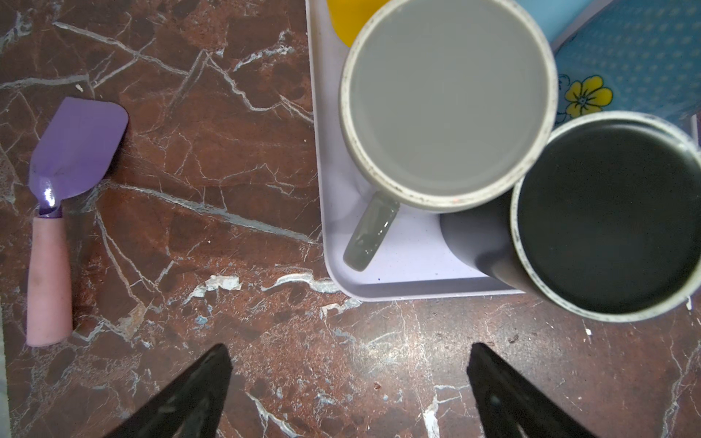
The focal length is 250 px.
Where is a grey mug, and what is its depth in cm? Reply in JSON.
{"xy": [447, 102], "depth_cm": 8.8}
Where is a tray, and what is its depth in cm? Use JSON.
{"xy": [398, 280], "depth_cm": 20.2}
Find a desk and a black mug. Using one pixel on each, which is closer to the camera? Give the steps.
Desk: at (227, 190), depth ≈ 21.5 cm
Black mug: at (607, 216), depth ≈ 10.0 cm
Compare the depths: 10.0 < 21.5
Closer: black mug
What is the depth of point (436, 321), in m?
0.200
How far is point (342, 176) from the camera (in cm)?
20.6
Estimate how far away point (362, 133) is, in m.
0.089
